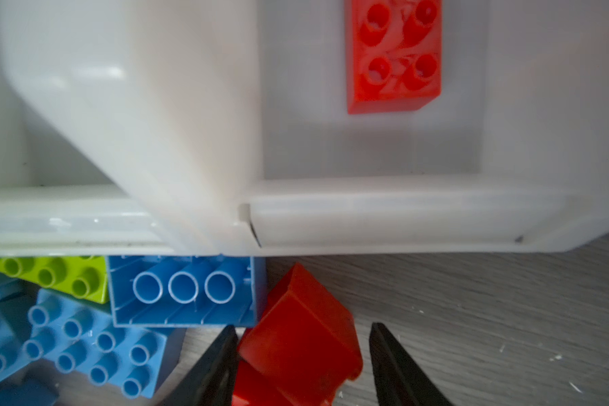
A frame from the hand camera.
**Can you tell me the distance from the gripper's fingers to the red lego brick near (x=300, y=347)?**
0.8 cm

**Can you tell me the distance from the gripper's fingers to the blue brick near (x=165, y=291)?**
6.2 cm

